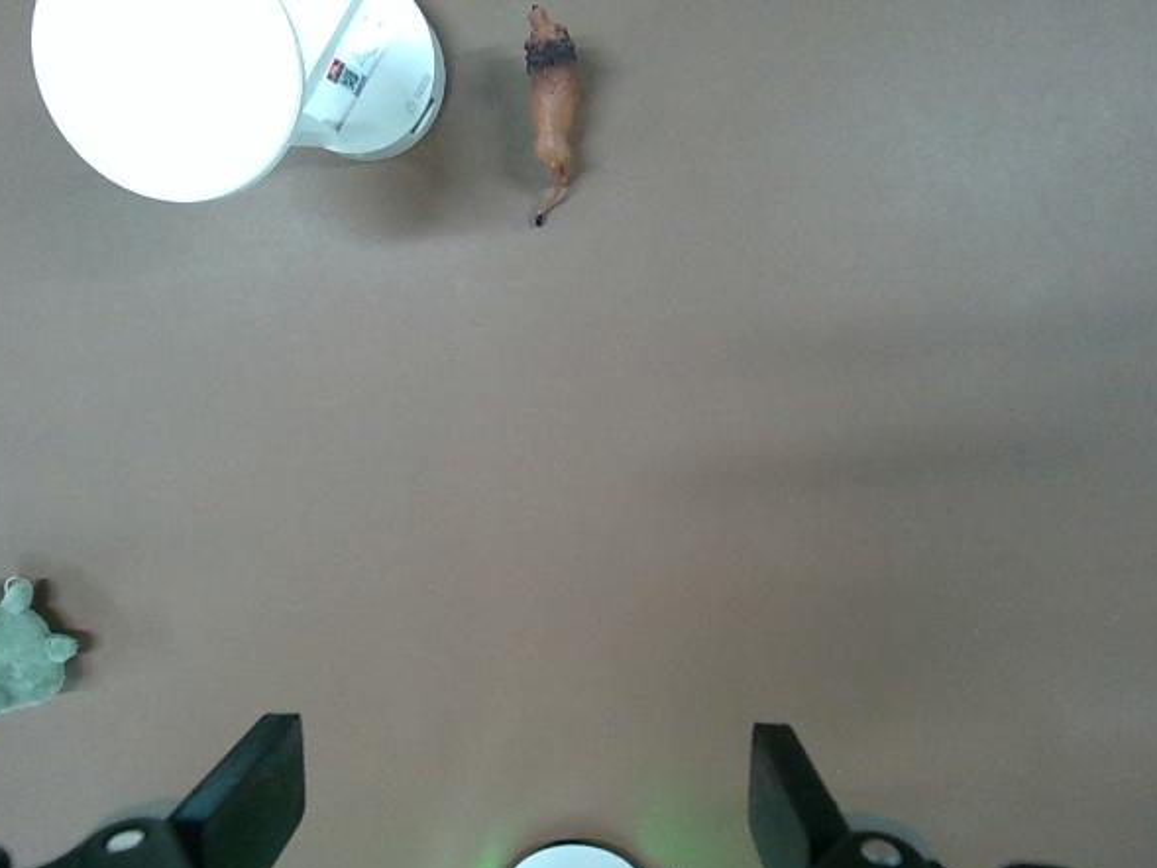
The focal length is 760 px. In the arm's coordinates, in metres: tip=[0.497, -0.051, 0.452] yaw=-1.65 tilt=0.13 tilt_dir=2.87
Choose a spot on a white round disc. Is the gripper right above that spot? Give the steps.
White round disc: pixel (173, 93)
Going straight down, the gripper lands at: (577, 433)
Offset right in the image ~ -0.170 m
Offset up in the image ~ 0.195 m
Image right, in the arm's axes = (cos(yaw), sin(yaw)) = (cos(-1.65), sin(-1.65)) = (-0.079, -0.997)
Image up, in the arm's axes = (-sin(yaw), cos(yaw)) = (0.997, -0.079)
Move = offset right * image right + offset up * image up = -0.170 * (-0.079, -0.997) + 0.195 * (0.997, -0.079) = (0.208, 0.154) m
New position = tip + move = (0.497, -0.051) + (0.208, 0.154) = (0.705, 0.103) m
Length of the move = sqrt(0.208**2 + 0.154**2) = 0.259 m
Lined up (within 0.02 m)? 0.259 >= 0.02, so no
